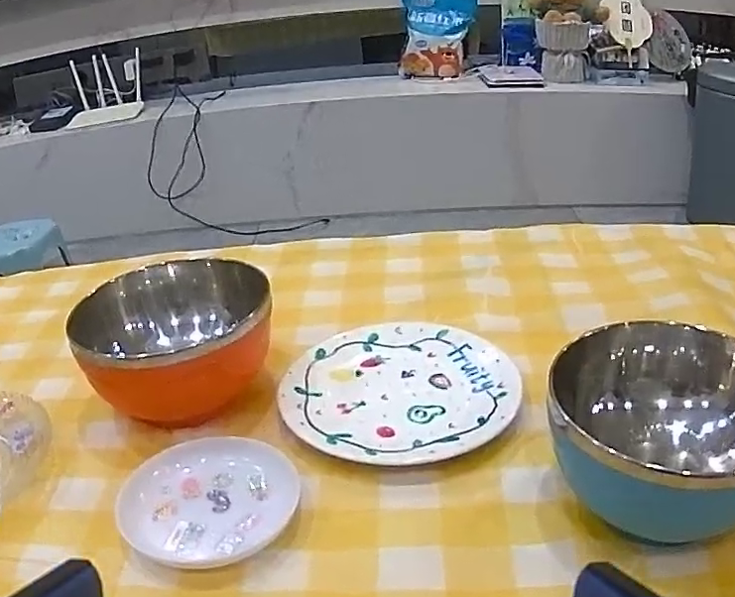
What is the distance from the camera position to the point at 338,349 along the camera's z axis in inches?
19.17

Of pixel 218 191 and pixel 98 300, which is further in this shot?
pixel 218 191

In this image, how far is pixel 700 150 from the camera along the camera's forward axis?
1.603 metres

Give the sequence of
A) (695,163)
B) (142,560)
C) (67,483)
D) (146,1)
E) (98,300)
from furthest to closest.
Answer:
(146,1), (695,163), (98,300), (67,483), (142,560)

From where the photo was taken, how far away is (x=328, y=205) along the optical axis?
1817 mm

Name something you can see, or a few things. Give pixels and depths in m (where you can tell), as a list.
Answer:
- small white dish [208,500]: 0.372 m
- orange steel-lined bowl [171,339]
- white painted plate [402,394]: 0.443 m
- blue steel-lined bowl [676,428]: 0.341 m

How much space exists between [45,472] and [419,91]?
4.823 ft

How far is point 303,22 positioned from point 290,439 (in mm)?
1661

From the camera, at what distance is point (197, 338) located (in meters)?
0.461

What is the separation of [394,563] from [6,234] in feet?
5.001

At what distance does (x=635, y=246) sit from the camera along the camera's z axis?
61.9 centimetres

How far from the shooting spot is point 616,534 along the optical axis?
333mm

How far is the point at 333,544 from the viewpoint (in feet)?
1.126

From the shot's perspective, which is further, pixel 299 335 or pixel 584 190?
pixel 584 190

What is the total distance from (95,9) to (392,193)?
0.953 metres

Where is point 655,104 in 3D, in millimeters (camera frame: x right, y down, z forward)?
(692, -482, 1671)

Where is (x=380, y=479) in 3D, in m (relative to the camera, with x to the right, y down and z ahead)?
(0.007, 0.095, 0.384)

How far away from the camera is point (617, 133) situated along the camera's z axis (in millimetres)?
1711
